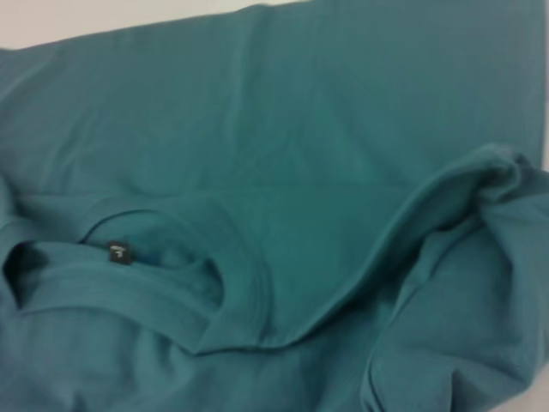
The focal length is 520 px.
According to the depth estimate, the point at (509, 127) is 31.4 cm from the camera.
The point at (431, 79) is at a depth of 35.0 cm.
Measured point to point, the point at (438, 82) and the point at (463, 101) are 2.4 cm apart.
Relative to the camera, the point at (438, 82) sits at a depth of 34.7 cm.
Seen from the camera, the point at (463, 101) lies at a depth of 33.3 cm.
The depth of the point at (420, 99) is 34.5 cm.
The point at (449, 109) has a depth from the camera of 33.4 cm.
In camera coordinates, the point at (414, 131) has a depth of 33.3 cm.
